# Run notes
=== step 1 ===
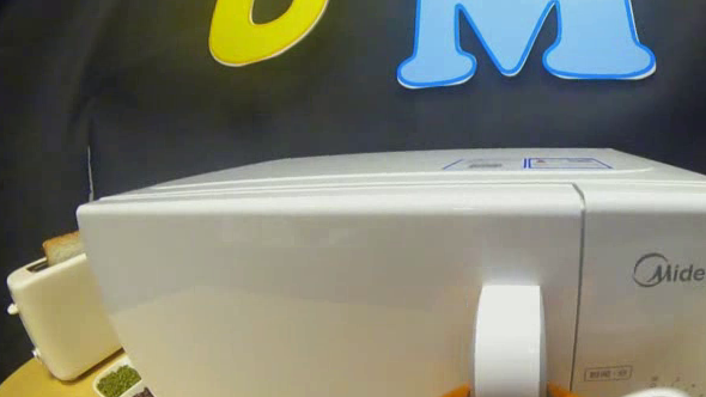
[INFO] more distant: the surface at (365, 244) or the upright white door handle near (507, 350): the surface at (365, 244)
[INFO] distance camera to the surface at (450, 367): 12.3 cm
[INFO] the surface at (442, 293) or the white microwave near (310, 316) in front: the surface at (442, 293)
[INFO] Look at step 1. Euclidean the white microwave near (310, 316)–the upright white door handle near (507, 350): 7.6 cm
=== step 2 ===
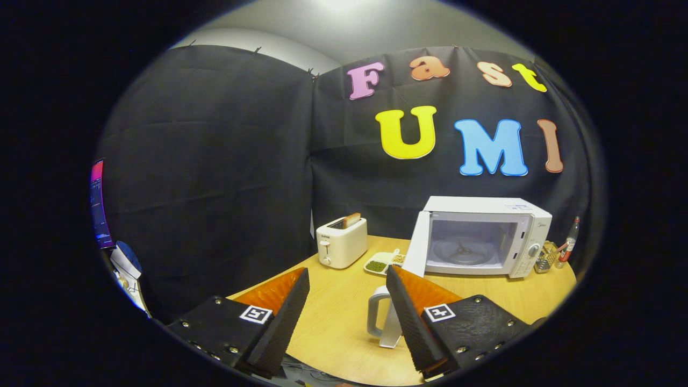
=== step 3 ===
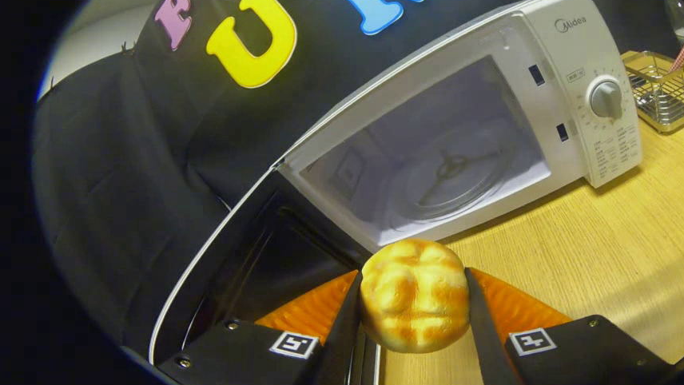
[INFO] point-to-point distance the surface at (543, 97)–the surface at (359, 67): 48.8 cm
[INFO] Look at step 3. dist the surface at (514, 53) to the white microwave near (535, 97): 4.8 cm
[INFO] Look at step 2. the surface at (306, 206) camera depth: 101.5 cm
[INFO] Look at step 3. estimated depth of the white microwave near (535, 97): 15.9 cm
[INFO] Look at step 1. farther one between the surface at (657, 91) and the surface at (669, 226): the surface at (657, 91)
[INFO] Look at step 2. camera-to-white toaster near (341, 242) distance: 54.1 cm
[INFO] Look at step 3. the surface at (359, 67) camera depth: 55.5 cm
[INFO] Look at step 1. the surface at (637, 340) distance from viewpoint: 9.5 cm
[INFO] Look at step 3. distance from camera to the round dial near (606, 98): 12.0 cm
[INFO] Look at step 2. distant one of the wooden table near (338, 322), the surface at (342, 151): the surface at (342, 151)
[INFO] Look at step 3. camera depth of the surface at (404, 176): 43.3 cm
